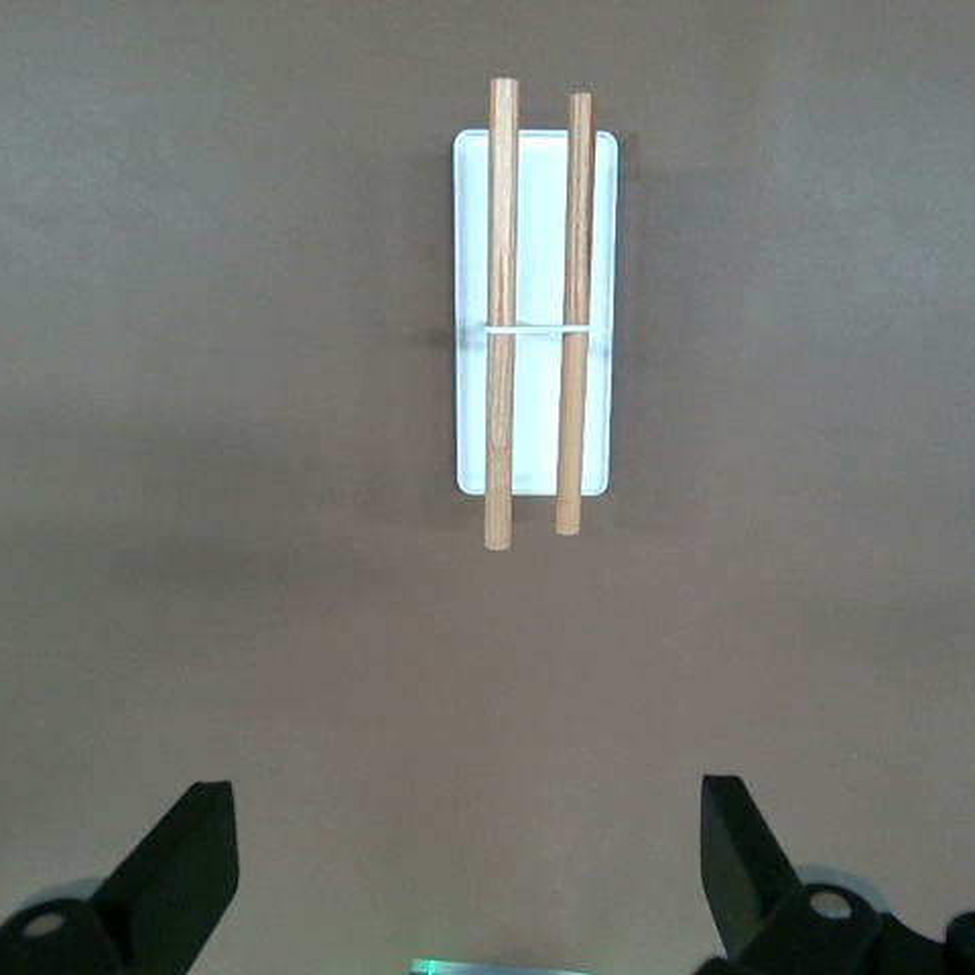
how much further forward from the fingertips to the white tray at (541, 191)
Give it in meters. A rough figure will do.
0.37 meters ahead.
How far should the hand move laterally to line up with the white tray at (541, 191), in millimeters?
22 millimeters to the right, roughly.
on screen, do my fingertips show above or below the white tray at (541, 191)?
In the photo, the fingertips are below the white tray at (541, 191).
